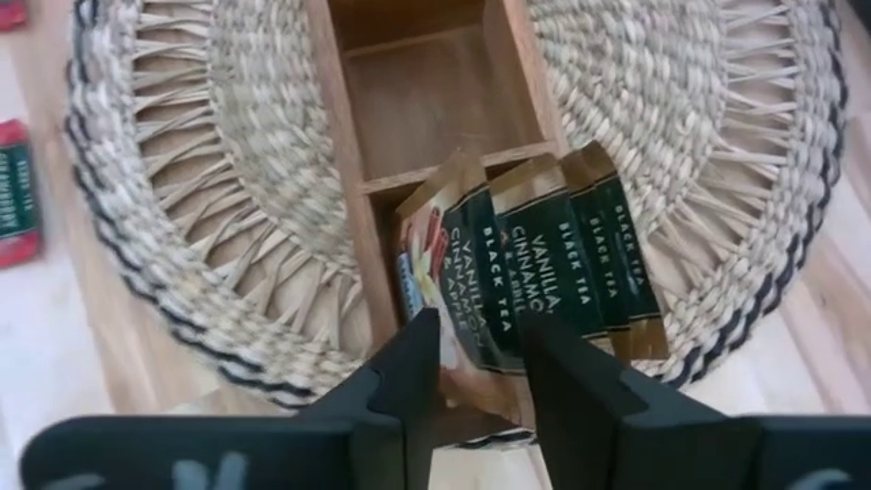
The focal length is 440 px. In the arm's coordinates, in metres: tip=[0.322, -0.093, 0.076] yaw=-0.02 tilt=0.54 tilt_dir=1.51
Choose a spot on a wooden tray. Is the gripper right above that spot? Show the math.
Wooden tray: at (430, 63)
Where the gripper would land: (477, 323)
Error right in the image ≈ -0.012 m
Error up in the image ≈ 0.116 m
Image right, in the arm's axes = (cos(yaw), sin(yaw)) = (cos(-0.02), sin(-0.02)) = (1.000, -0.020)
Image up, in the arm's axes = (-sin(yaw), cos(yaw)) = (0.020, 1.000)
Move = error right * image right + error up * image up = -0.012 * (1.000, -0.020) + 0.116 * (0.020, 1.000) = (-0.010, 0.116) m
Goal = tip + move = (0.322, -0.093) + (-0.010, 0.116) = (0.312, 0.023) m
Length of the move = sqrt((-0.010)^2 + 0.116^2) = 0.116 m
Lined up (within 0.02 m)? 0.116 >= 0.02, so no
